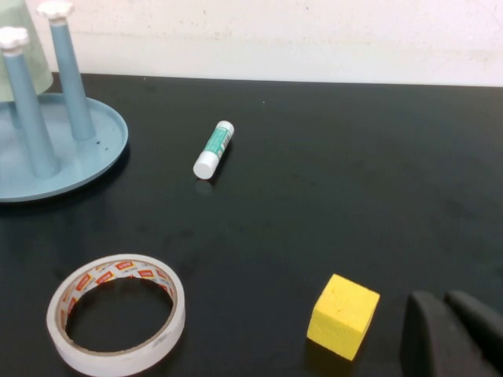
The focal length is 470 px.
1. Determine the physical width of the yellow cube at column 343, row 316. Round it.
4 cm.
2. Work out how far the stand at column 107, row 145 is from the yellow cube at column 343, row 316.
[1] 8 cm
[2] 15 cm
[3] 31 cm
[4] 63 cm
[3]
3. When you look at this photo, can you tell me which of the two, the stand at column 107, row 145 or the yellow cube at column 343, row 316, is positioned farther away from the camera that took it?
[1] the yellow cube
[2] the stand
[2]
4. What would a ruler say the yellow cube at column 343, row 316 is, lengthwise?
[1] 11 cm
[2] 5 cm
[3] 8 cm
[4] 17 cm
[2]
